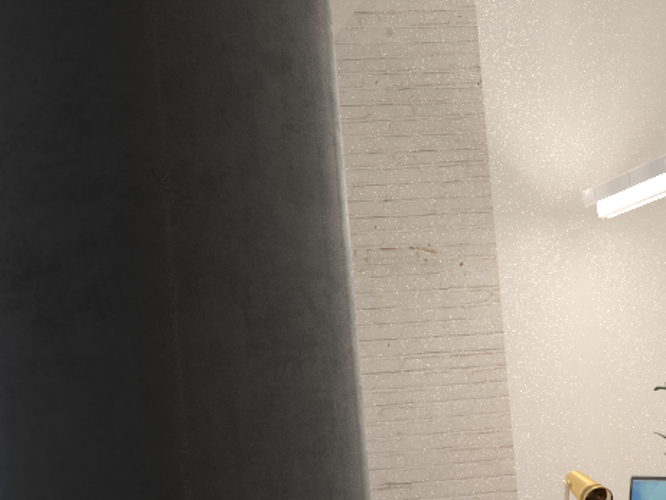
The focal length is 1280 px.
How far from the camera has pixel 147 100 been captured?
1.36 metres

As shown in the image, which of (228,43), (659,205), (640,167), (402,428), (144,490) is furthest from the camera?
(659,205)

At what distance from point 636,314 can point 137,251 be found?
5440 mm

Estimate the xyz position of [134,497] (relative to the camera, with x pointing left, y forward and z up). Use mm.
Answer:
(204, 1292, -255)

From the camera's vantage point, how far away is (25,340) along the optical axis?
52.5 inches

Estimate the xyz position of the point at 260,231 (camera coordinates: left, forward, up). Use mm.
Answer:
(79, 1389, 20)

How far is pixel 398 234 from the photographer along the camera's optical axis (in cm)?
623

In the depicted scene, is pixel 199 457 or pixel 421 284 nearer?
pixel 199 457

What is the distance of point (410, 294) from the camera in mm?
6200

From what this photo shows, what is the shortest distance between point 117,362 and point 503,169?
207 inches

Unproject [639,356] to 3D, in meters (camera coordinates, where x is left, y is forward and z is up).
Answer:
(-1.50, 6.46, -0.53)

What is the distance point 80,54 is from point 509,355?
16.7 ft

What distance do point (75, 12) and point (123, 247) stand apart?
26 centimetres

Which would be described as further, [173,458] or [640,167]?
[640,167]

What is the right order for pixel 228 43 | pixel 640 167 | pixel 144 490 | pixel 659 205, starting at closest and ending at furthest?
pixel 144 490 → pixel 228 43 → pixel 640 167 → pixel 659 205

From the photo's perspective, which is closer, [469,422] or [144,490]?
[144,490]

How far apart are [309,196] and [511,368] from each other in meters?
4.94

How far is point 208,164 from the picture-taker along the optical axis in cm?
137

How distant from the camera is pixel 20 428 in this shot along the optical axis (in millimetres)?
1325

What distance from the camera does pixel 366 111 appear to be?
6.29m

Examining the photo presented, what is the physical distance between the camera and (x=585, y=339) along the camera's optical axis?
6402mm

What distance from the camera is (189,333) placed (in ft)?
4.37

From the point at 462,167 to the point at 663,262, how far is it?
1137 mm
